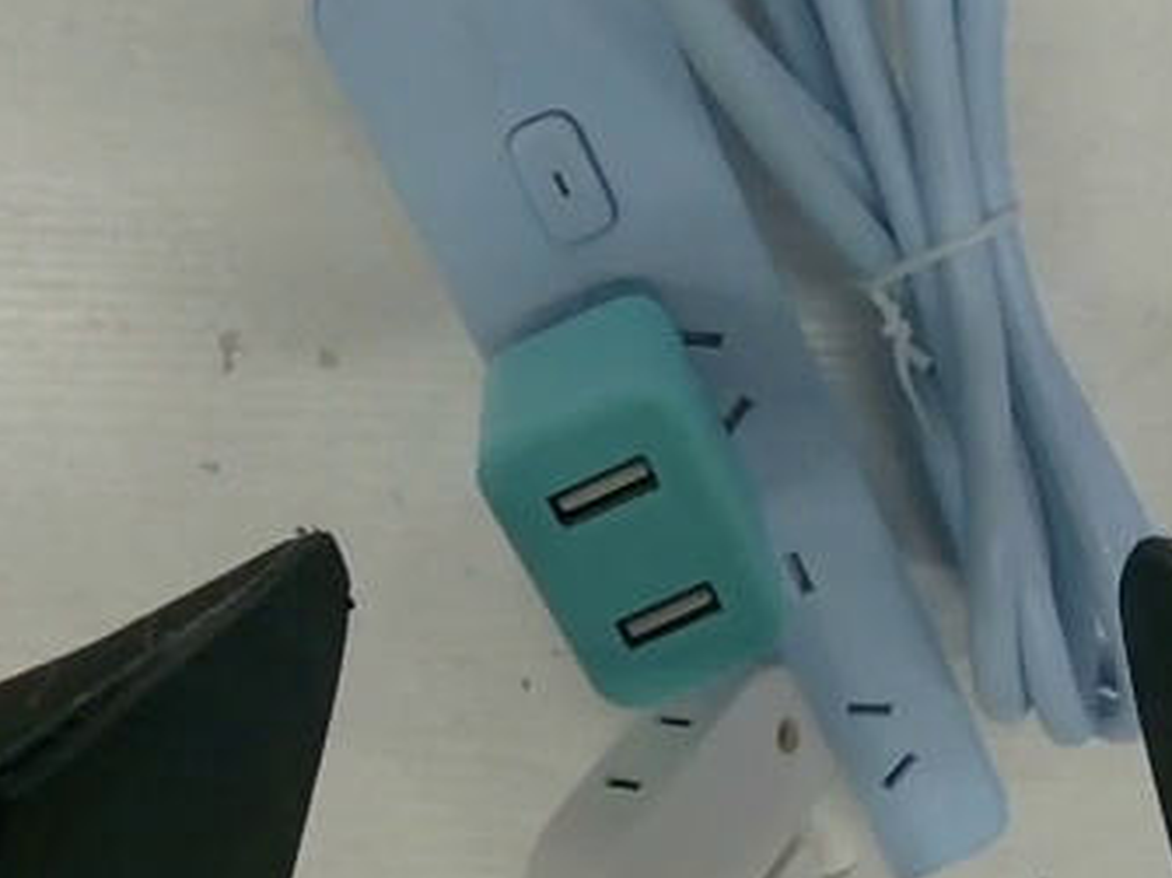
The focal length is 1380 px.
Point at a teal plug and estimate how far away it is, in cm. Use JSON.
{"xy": [613, 473], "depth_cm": 16.0}
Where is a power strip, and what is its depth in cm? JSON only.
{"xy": [526, 103], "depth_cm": 18.6}
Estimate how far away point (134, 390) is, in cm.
22.0
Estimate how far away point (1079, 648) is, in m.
0.223
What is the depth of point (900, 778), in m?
0.231
